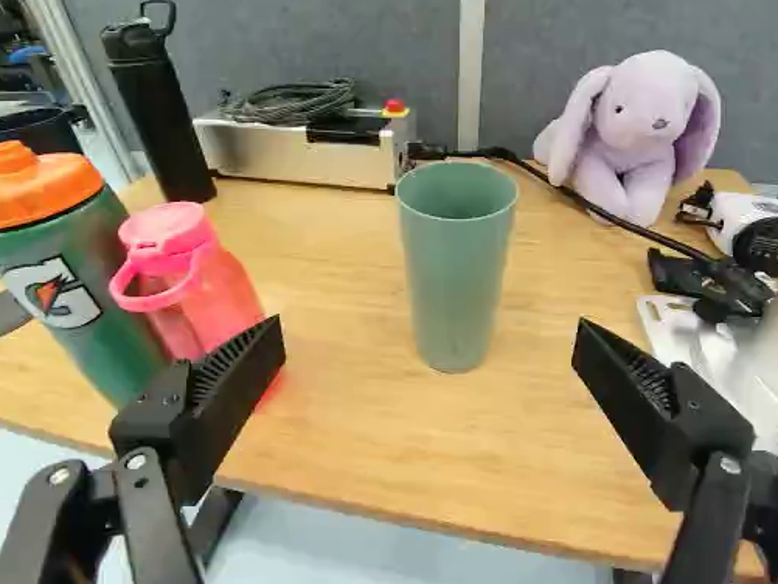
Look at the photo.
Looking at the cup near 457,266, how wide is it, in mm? 68 millimetres or so.
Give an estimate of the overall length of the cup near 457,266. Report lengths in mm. Around 173 millimetres long.
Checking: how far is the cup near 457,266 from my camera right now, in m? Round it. The depth is 0.24 metres.
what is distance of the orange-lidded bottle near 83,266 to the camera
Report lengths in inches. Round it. Maybe 8 inches.
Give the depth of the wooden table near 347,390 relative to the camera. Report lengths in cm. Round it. Close to 30 centimetres.
